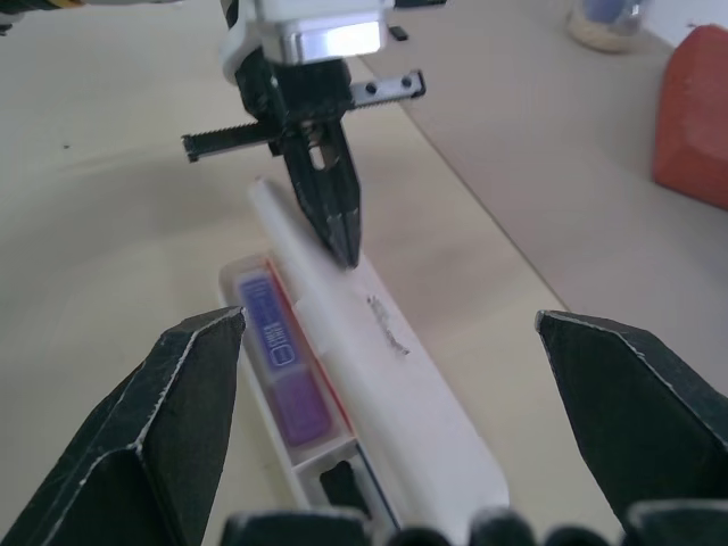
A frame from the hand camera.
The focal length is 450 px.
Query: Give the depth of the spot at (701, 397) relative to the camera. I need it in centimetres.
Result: 6.3
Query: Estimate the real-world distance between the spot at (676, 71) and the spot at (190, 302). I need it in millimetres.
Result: 523
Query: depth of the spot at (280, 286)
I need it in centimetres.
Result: 27.7
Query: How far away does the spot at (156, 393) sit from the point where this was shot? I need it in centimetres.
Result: 6.4
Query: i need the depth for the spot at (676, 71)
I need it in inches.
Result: 18.2
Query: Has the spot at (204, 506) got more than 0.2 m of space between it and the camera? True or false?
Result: false
